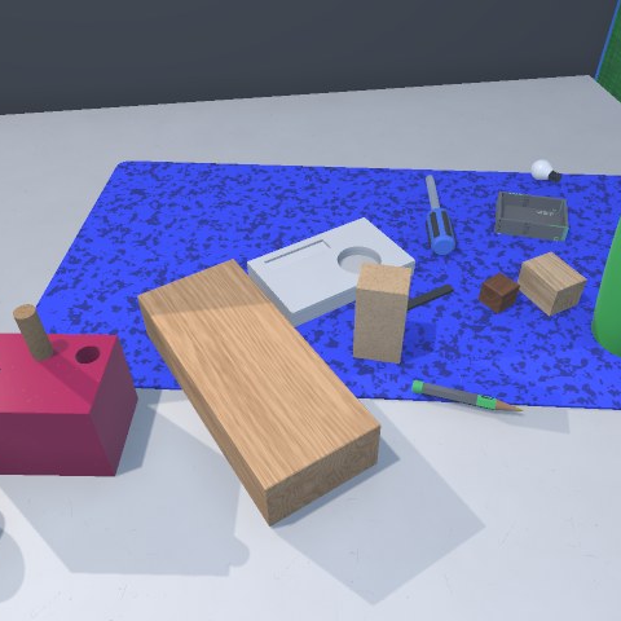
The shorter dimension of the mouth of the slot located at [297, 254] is 1.7 centimetres.
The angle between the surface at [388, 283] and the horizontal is 1°.
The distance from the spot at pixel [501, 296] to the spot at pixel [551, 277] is 5.3 centimetres.
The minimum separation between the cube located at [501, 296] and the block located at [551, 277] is 1.7 centimetres.
